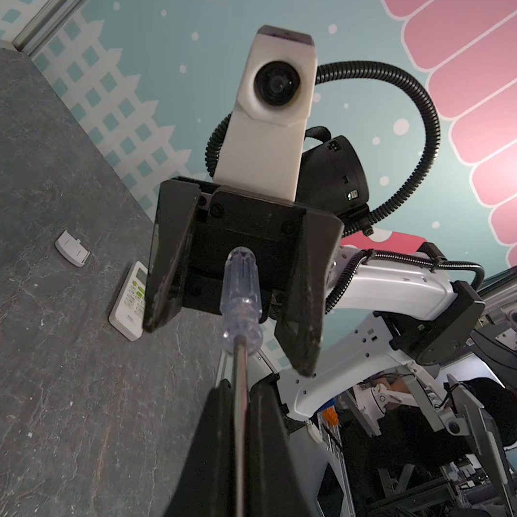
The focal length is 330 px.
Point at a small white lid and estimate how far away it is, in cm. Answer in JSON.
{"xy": [71, 248], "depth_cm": 49.2}
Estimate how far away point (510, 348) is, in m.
0.706
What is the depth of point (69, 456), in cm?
34.3
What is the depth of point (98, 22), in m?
0.678
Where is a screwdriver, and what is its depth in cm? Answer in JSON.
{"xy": [239, 303], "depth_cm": 11.8}
